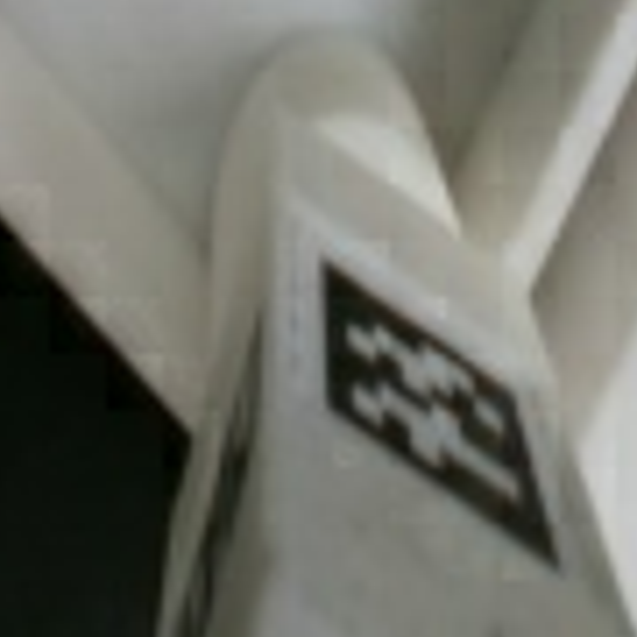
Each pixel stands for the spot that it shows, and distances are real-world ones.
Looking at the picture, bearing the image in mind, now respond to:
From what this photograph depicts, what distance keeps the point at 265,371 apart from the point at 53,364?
0.080m

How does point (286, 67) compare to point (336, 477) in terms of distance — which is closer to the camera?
point (336, 477)

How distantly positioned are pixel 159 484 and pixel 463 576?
9.2 cm

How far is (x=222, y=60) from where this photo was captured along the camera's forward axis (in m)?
0.155

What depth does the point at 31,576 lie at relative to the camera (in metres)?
0.170

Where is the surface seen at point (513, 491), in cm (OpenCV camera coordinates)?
(1.7, 0.8, 9.7)

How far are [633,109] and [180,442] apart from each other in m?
0.070

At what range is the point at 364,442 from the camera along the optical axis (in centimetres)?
9.0

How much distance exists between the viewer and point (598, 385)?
14.8 centimetres

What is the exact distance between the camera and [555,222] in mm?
143

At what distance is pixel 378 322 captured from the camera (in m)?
0.105

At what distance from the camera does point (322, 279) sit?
105 millimetres

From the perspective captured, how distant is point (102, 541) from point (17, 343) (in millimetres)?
21

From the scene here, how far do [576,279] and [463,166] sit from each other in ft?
0.063

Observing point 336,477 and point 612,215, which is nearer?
point 336,477

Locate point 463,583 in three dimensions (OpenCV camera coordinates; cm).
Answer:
(1.1, 1.1, 8.3)

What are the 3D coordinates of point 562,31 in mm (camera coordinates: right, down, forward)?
(33, -22, 150)

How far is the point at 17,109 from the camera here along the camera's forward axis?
0.141m

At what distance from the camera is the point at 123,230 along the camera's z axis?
147 mm

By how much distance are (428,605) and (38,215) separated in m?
0.071
